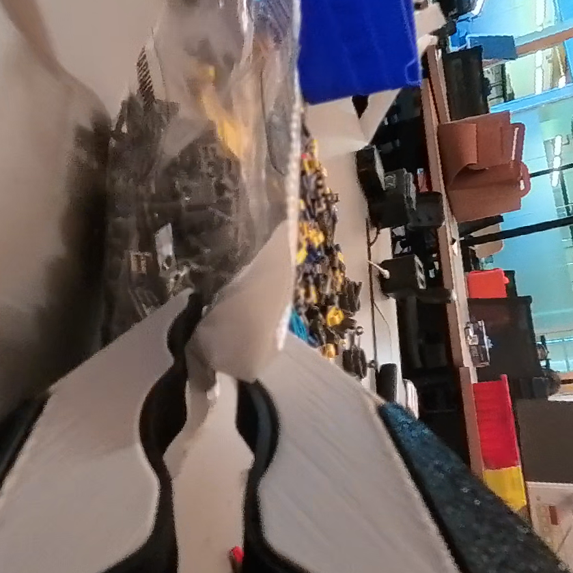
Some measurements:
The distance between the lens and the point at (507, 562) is 69 mm.
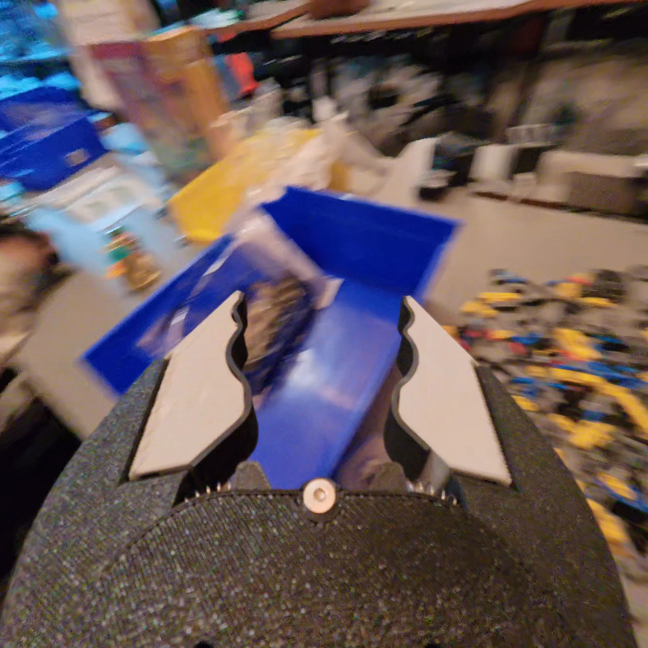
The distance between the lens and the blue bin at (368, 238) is 318 mm.
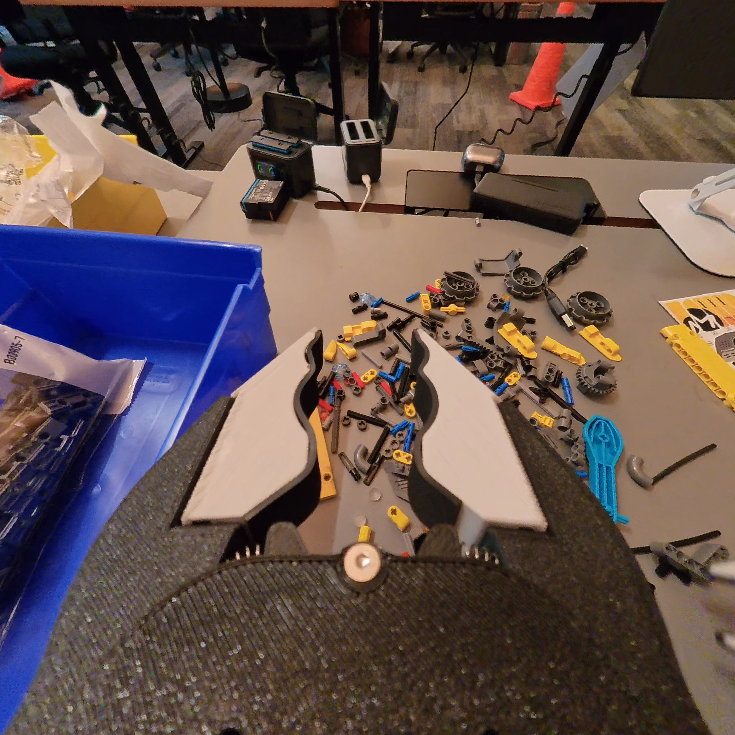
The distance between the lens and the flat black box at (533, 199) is 373 mm.
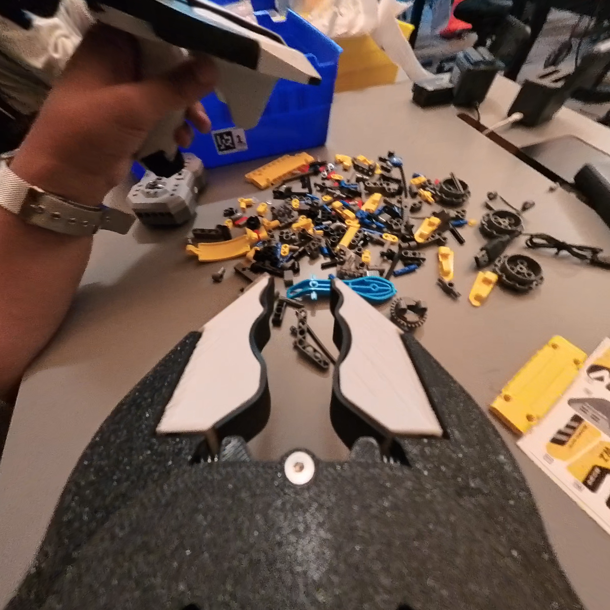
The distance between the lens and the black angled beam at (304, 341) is 201 mm.
